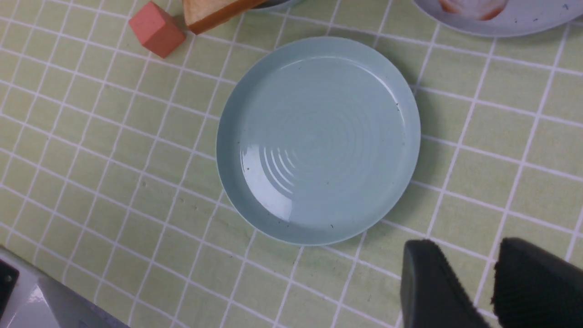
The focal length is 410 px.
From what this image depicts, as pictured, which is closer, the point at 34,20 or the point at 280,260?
the point at 280,260

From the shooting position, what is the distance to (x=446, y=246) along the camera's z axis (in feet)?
1.081

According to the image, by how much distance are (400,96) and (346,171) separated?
7.8cm

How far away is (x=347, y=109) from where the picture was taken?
1.220 ft

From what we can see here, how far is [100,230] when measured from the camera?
44.2 centimetres

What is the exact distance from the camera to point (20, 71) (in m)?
0.521

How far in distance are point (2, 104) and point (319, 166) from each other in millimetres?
431

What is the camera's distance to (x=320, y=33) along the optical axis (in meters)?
0.395

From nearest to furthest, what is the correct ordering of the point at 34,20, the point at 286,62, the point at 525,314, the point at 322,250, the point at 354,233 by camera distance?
the point at 525,314 → the point at 354,233 → the point at 322,250 → the point at 286,62 → the point at 34,20

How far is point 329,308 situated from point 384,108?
0.585ft

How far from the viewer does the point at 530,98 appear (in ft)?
1.071

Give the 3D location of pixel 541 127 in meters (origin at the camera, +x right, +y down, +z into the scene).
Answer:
(0.186, -0.034, 0.321)

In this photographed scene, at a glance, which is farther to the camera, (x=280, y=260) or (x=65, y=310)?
(x=65, y=310)

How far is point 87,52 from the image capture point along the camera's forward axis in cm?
49.0

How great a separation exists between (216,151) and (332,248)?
0.459 ft

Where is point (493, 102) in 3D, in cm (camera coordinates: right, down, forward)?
(15.6, -5.6, 33.5)

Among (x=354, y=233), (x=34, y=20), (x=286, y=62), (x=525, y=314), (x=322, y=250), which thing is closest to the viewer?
(x=525, y=314)

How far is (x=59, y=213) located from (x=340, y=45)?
35.7cm

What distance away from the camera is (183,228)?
16.16 inches

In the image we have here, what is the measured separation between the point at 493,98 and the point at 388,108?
0.273 ft

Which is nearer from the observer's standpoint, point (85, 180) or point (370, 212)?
point (370, 212)

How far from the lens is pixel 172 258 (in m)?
0.409

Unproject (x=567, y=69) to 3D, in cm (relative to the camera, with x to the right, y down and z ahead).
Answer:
(20.7, -7.9, 32.1)
